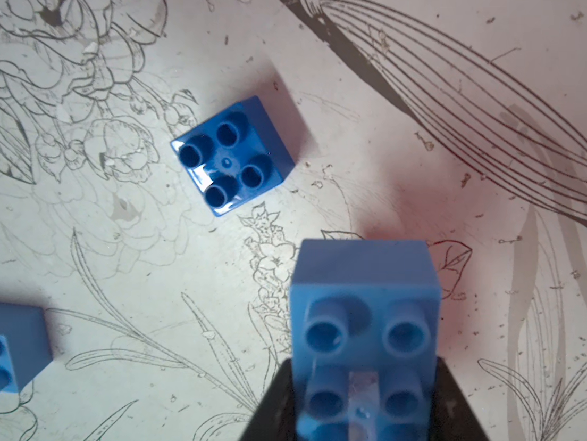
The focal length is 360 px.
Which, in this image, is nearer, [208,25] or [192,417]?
[208,25]

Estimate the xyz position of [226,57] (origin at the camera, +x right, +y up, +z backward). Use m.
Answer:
(-0.025, 0.060, -0.142)

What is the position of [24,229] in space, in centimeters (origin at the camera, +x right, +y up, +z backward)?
(-12.2, -0.2, -19.6)

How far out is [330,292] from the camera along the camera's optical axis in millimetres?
75

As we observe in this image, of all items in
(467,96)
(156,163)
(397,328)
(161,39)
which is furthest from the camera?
(156,163)

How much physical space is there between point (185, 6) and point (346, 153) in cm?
8.0

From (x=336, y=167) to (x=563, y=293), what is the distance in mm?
115

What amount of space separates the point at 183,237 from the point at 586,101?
0.178 meters

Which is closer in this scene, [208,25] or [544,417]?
[208,25]

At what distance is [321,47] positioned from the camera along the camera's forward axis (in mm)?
131

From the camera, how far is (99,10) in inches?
5.79

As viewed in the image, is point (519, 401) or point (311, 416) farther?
point (519, 401)

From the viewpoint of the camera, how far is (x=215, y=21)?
137 mm

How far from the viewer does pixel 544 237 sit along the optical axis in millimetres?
138

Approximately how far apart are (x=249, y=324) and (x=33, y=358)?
0.359 ft

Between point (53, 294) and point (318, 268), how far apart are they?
17.7 cm

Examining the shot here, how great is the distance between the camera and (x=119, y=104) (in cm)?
16.0

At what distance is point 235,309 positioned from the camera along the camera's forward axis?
0.188m

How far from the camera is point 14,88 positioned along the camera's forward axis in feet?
0.553

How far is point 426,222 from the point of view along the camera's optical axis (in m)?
0.148

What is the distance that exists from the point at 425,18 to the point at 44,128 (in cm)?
16.4

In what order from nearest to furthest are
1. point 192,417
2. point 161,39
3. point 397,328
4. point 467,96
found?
point 397,328
point 467,96
point 161,39
point 192,417

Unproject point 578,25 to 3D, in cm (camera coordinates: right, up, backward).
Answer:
(10.2, 6.5, -10.5)
